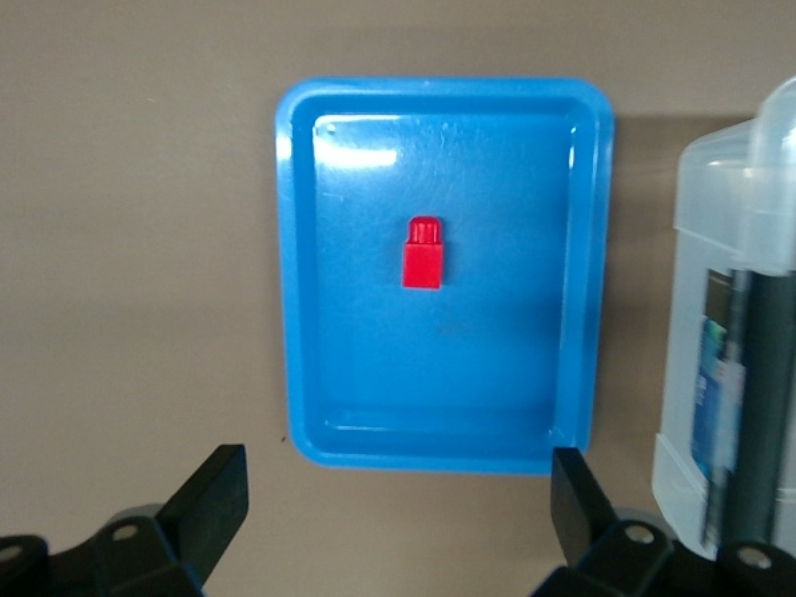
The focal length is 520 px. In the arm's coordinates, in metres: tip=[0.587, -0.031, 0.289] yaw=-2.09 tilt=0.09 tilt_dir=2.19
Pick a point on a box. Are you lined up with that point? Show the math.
Box: pixel (723, 398)
Spot straight below the gripper: (432, 295)
Offset right in the image ≈ 0.177 m
Offset up in the image ≈ -0.034 m
Image right, in the arm's axes = (cos(yaw), sin(yaw)) = (cos(-2.09), sin(-2.09)) = (-0.496, -0.868)
Image up, in the arm's axes = (-sin(yaw), cos(yaw)) = (0.868, -0.496)
Move = offset right × image right + offset up × image up = 0.177 × (-0.496, -0.868) + (-0.034) × (0.868, -0.496) = (-0.117, -0.137) m
Goal = tip + move = (0.587, -0.031) + (-0.117, -0.137) = (0.470, -0.168) m
Distance to move = √((-0.117)² + (-0.137)²) = 0.180 m
Lined up (within 0.02 m)? 0.180 ≥ 0.02, so no
